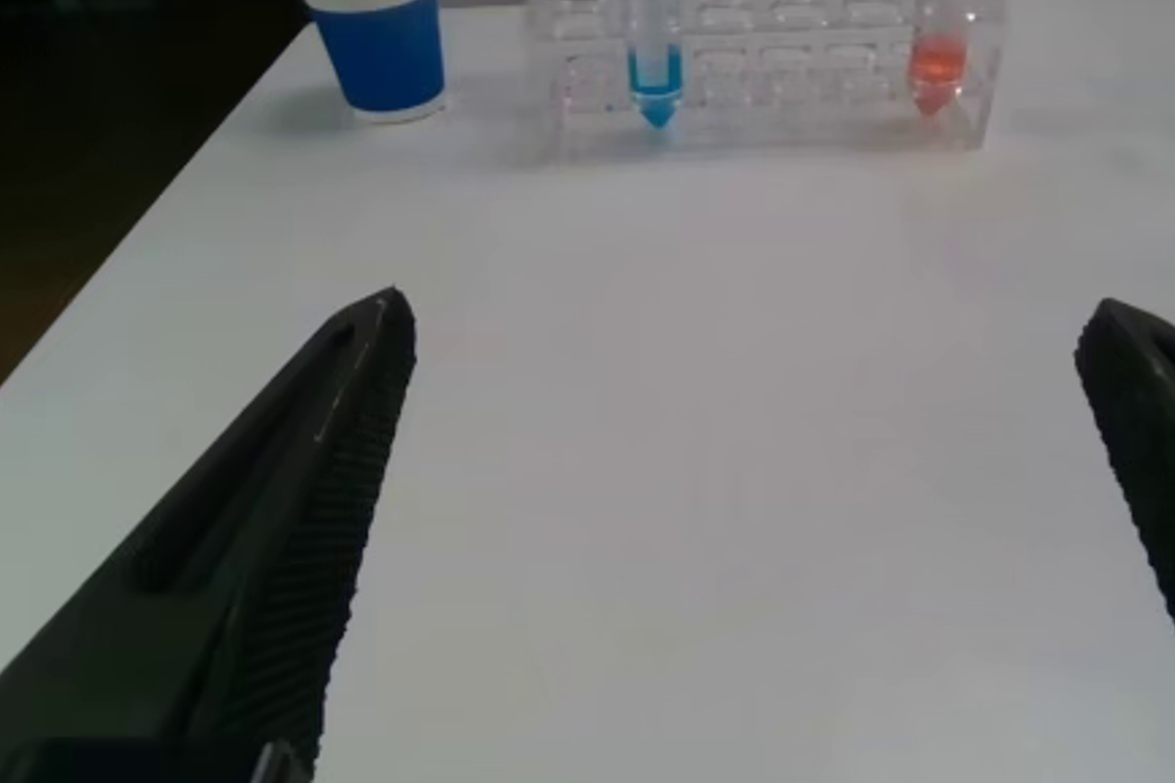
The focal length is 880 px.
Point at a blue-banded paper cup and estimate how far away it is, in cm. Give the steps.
Position in the image: (393, 50)
Edge pixels: (317, 28), (436, 21)
Apparent size = √((436 − 317)² + (28 − 21)²) = 119 px
Real size ≈ 6.3 cm
Distance from the camera = focal length × real size ÷ apparent size = 880 × 6.3 ÷ 119 = 46.6 cm
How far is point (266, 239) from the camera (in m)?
0.421
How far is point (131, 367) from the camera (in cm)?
35.4
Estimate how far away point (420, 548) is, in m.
0.280
